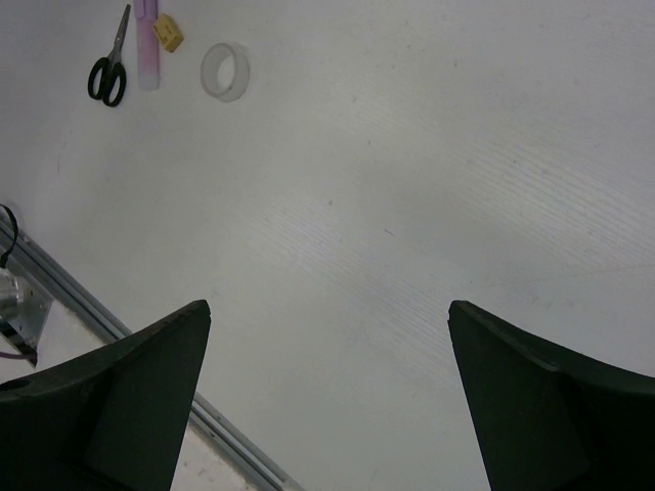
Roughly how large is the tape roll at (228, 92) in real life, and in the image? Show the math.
Physical size ≈ 5.7 cm
Edges: (225, 43), (225, 101)
Apparent size = 101 − 43 = 58 px
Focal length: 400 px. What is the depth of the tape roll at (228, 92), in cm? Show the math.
Distance from the camera = focal length × physical size ÷ apparent size = 400 × 5.7 ÷ 58 = 39.3 cm
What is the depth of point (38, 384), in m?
0.08
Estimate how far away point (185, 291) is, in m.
0.45
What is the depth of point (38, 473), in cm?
6.5
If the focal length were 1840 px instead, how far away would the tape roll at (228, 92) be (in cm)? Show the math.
Distance from the camera = focal length × physical size ÷ apparent size = 1840 × 5.7 ÷ 58 = 180.8 cm
